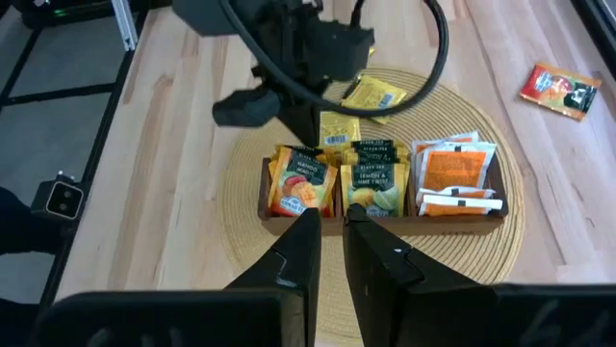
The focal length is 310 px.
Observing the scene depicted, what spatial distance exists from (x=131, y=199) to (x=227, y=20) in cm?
33.2

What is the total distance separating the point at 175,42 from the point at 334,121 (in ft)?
1.161

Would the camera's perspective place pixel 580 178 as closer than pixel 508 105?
Yes

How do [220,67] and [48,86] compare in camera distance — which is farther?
[48,86]

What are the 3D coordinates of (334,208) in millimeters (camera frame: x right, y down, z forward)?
(31, 41, 344)

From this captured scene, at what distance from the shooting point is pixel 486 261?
1.072 feet

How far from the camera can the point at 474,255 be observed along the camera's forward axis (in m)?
0.331

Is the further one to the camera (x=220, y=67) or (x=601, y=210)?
(x=220, y=67)

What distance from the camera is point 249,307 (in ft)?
0.115

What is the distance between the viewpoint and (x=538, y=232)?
1.091 feet

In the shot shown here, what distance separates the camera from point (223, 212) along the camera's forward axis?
0.406m

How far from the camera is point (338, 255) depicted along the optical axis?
357 mm

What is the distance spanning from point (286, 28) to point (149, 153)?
0.314 metres

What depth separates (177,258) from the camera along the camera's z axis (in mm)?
391

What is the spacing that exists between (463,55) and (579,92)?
148 millimetres

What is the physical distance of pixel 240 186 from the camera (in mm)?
419

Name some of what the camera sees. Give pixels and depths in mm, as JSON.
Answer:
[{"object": "long dark-brown tray", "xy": [386, 214], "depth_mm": 344}]

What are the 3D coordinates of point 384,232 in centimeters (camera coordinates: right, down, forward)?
(2.1, 1.7, 8.4)
